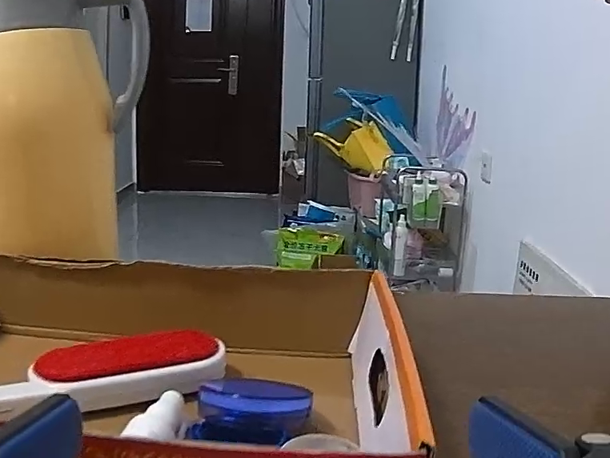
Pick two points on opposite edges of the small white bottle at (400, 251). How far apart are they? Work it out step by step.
True size ~ 22.8 cm
Edges: (400, 213), (400, 276)
Apparent size = 276 - 213 = 63 px
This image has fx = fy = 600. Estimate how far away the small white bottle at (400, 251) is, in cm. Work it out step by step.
Distance = focal length * true size / apparent size = 600 * 22.8 / 63 = 217.1 cm
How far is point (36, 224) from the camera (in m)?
0.464
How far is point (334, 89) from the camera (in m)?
2.896
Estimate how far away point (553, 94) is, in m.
1.271
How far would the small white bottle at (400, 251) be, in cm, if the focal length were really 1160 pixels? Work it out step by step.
Distance = focal length * true size / apparent size = 1160 * 22.8 / 63 = 419.8 cm
